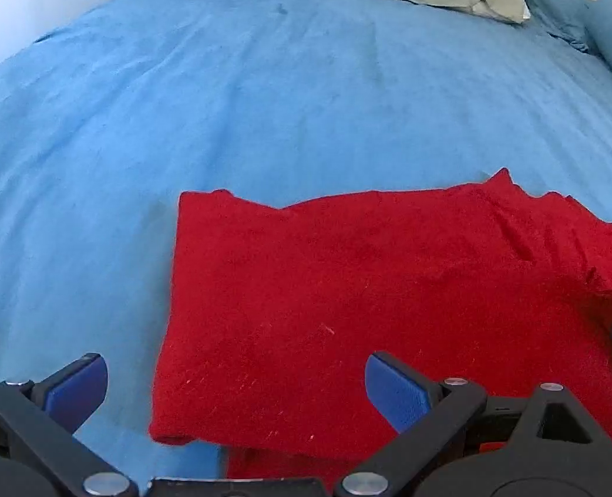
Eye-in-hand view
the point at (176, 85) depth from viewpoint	40.5 cm
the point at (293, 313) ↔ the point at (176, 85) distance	29.9 cm
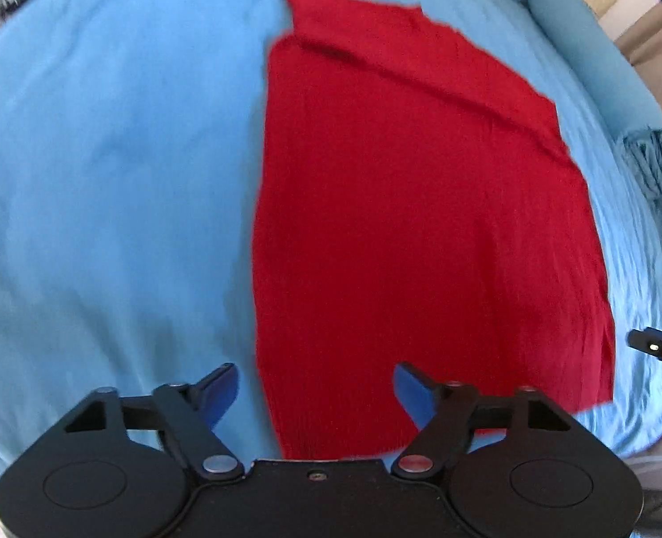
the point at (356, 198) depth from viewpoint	22.2 cm
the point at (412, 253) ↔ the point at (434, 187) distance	6.7 cm
